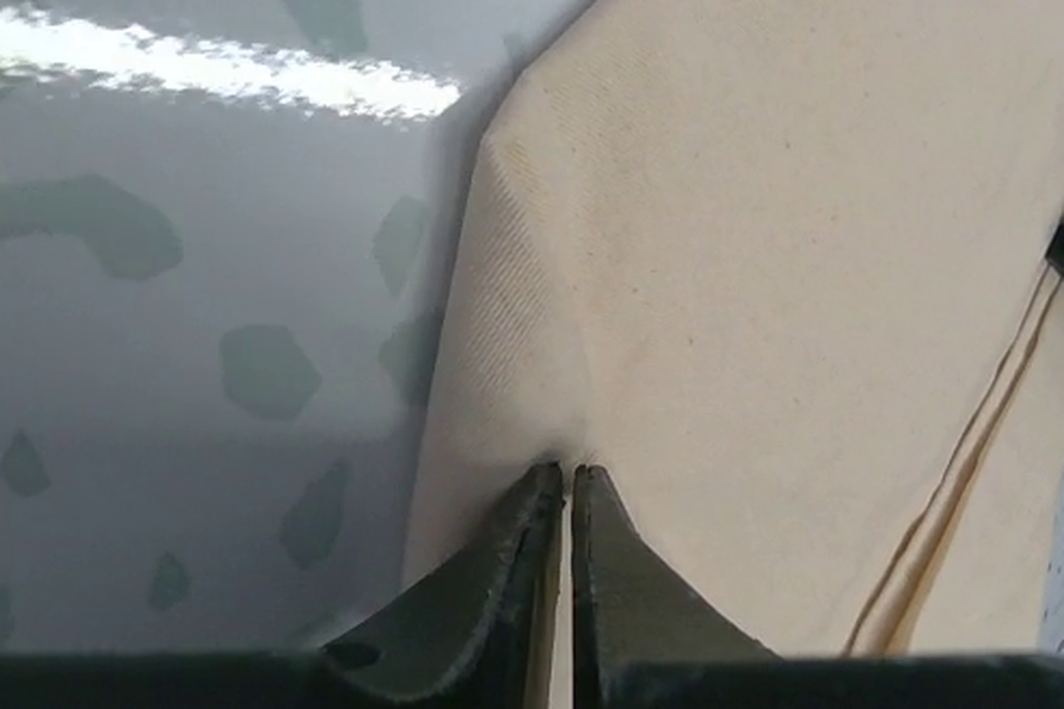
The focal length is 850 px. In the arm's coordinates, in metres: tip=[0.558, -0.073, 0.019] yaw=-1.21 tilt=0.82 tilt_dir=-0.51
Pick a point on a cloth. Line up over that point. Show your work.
Cloth: at (755, 286)
Where the gripper would land: (548, 463)
Error right in the image ≈ 0.053 m
Error up in the image ≈ 0.024 m
Image right, in the arm's axes = (cos(yaw), sin(yaw)) = (cos(-1.21), sin(-1.21)) = (0.353, -0.936)
Image up, in the arm's axes = (-sin(yaw), cos(yaw)) = (0.936, 0.353)
Move = error right · image right + error up · image up = 0.053 · (0.353, -0.936) + 0.024 · (0.936, 0.353) = (0.041, -0.041) m
Goal = tip + move = (0.558, -0.073) + (0.041, -0.041) = (0.599, -0.114) m
Length of the move = √(0.041² + (-0.041)²) = 0.058 m
Already lined up (within 0.02 m)? 0.058 ≥ 0.02, so no
